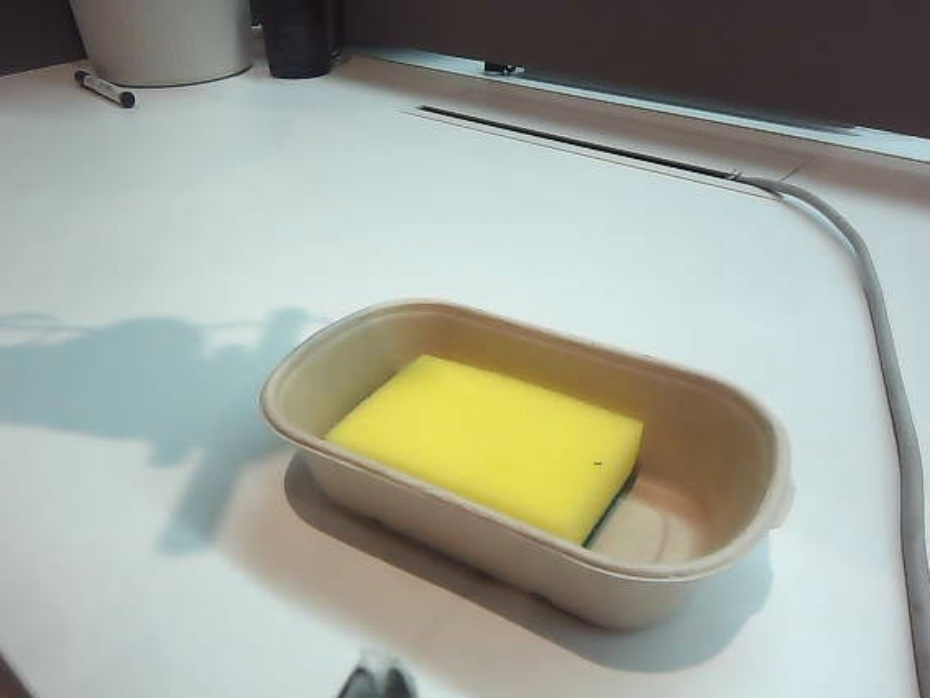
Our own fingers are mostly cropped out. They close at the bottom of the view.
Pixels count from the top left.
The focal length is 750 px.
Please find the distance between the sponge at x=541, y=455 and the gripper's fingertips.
17.8cm
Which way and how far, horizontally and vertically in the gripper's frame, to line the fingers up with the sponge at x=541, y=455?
4.1cm right and 7.8cm down
